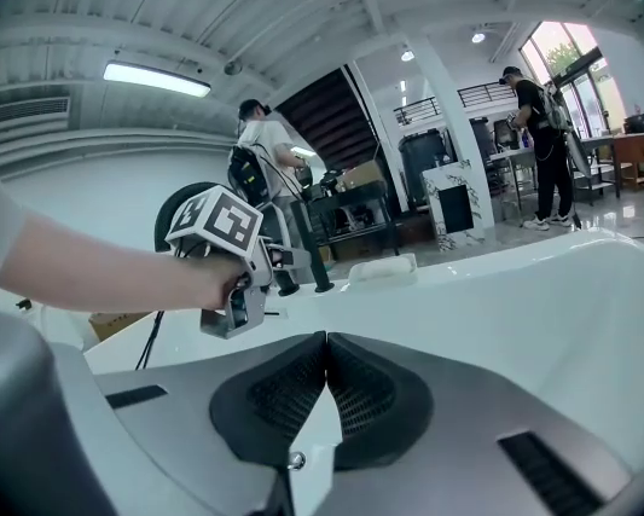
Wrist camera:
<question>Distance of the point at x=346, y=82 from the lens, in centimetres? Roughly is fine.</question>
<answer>256</answer>
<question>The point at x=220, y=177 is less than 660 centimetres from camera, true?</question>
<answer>Yes.</answer>
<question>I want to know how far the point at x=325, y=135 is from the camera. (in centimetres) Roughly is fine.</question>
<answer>370</answer>
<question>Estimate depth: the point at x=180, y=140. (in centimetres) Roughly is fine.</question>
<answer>233</answer>
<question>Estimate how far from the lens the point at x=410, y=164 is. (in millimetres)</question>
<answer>2383</answer>
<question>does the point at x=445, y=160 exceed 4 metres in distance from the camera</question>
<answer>No.</answer>
